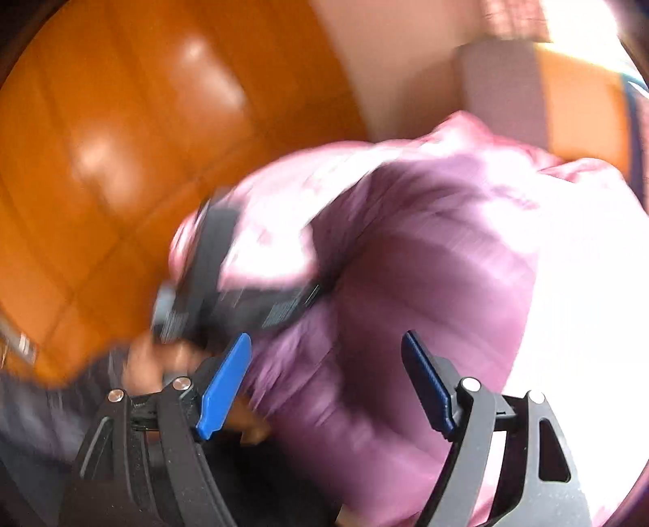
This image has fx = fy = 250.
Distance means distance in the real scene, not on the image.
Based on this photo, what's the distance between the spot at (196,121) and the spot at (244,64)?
0.433m
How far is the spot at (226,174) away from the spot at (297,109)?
0.601m
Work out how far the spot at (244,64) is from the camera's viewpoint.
0.934m
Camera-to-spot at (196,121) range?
0.908m
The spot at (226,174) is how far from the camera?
1.124m
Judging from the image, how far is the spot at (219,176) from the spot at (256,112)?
0.415m
